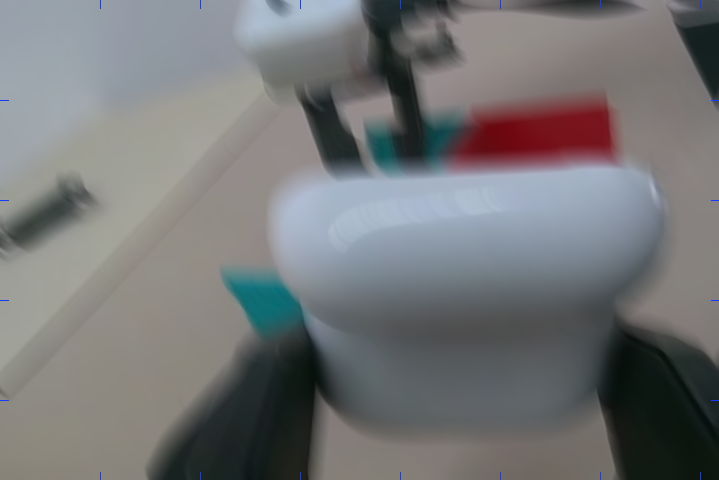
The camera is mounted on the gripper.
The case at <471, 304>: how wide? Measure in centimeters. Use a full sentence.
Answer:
Edge to edge, the case at <471, 304> spans 4.4 centimeters.
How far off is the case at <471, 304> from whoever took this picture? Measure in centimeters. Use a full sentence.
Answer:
Relative to the camera, the case at <471, 304> sits at a depth of 7.0 centimeters.
